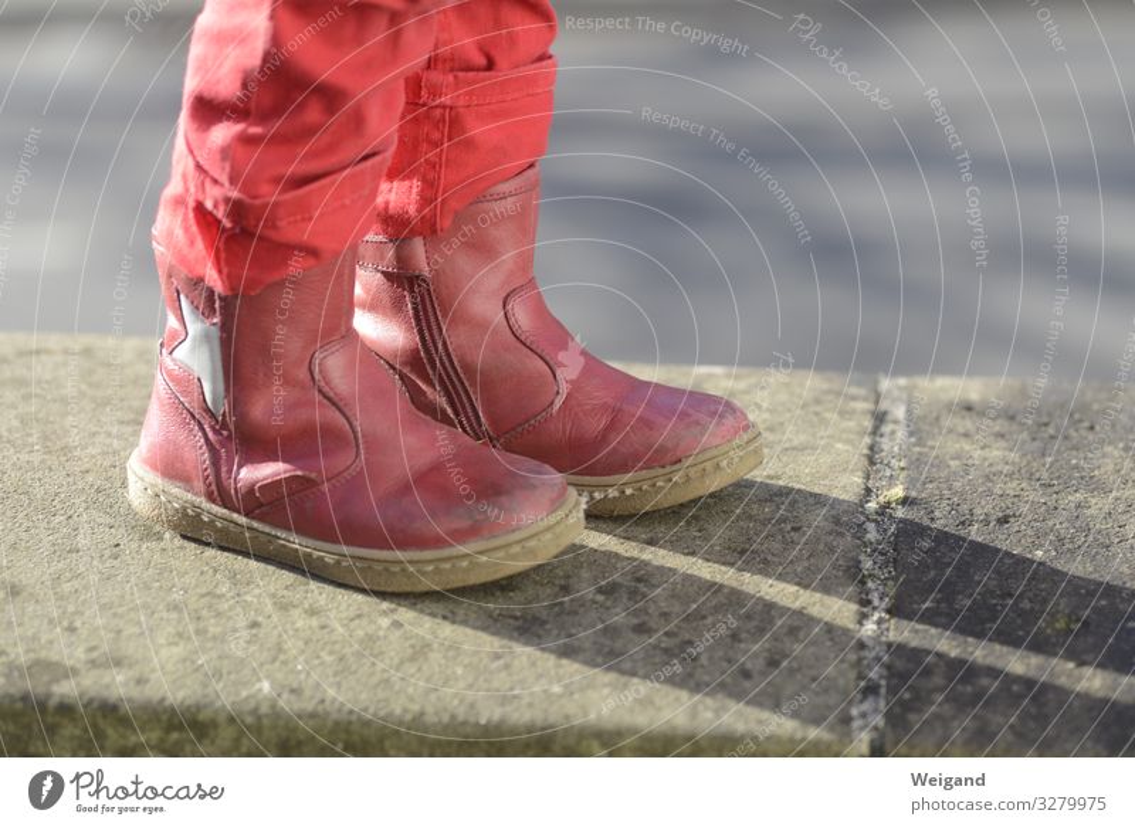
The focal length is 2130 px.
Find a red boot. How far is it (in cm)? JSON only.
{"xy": [317, 450], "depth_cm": 73.7}
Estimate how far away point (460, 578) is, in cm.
73.2
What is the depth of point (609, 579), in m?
0.743
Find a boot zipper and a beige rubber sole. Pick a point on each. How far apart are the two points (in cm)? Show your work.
Boot zipper: pixel (444, 363), depth ≈ 78.7 cm
Beige rubber sole: pixel (356, 559), depth ≈ 73.4 cm
Difference across the image ≈ 7.4 cm
Depth difference = 78.7 − 73.4 = 5.3 cm
Distance = √(difference across the image² + depth difference²) = √(7.4² + 5.3²) = 9.1 cm
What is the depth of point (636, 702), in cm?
67.4
